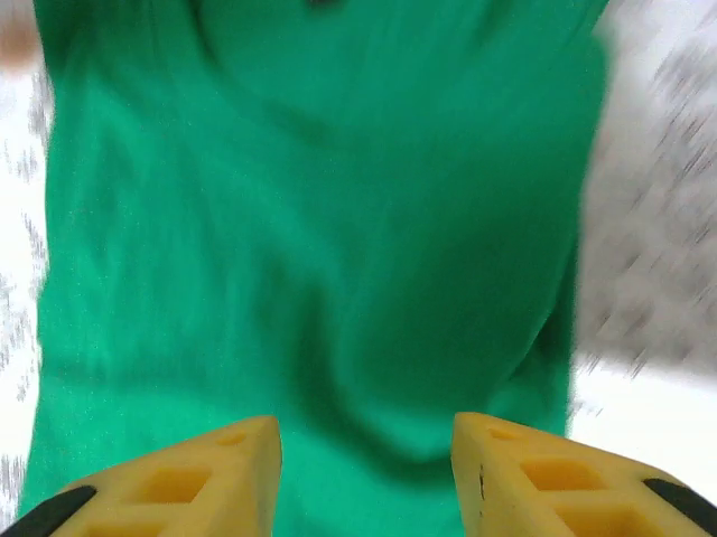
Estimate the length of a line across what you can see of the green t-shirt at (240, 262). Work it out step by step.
Physical span: about 22.8 cm
Edges: (51, 258), (575, 271)
Span in pixels = sqrt((575 - 51)^2 + (271 - 258)^2) = 524 px
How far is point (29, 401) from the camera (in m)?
0.213
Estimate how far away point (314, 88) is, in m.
0.173
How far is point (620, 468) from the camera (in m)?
0.066
